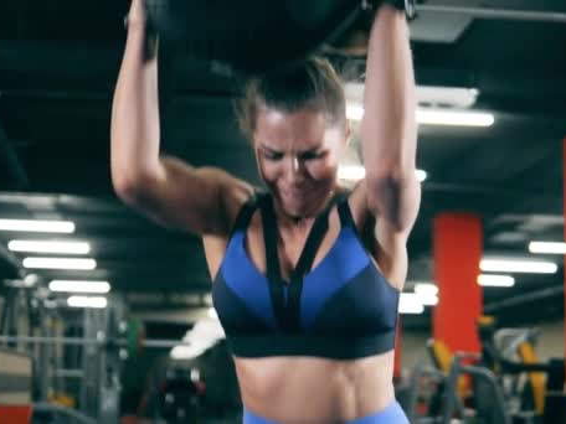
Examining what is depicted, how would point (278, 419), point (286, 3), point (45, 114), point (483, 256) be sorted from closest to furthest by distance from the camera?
point (286, 3) → point (278, 419) → point (45, 114) → point (483, 256)

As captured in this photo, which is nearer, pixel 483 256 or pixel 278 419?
pixel 278 419

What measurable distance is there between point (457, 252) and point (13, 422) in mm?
6984

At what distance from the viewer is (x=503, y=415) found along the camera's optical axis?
5.74m

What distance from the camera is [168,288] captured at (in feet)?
58.6

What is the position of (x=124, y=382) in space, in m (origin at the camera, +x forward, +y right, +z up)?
(18.29, -3.14, -3.38)

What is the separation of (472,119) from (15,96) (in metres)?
3.20

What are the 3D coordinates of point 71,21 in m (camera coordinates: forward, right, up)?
(6.10, -1.40, 1.26)

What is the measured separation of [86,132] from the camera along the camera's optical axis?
801 centimetres

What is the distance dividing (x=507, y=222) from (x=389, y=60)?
425 inches

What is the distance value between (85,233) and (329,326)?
11614 millimetres

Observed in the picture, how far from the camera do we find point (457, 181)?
9386 mm

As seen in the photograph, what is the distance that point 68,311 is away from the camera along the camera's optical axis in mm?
19668

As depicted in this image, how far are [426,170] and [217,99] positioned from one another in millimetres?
3367

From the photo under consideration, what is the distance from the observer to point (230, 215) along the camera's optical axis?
4.58 ft

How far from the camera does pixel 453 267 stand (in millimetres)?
10107

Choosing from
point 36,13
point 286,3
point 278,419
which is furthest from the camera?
point 36,13

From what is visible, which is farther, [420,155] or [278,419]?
[420,155]

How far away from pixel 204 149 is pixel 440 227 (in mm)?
3128

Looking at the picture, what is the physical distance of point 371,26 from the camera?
1053 millimetres

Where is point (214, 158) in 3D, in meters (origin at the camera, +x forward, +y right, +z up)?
(9.04, -0.67, 0.53)

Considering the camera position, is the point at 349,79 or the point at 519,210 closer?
the point at 349,79

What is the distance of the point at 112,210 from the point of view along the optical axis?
11.0 metres
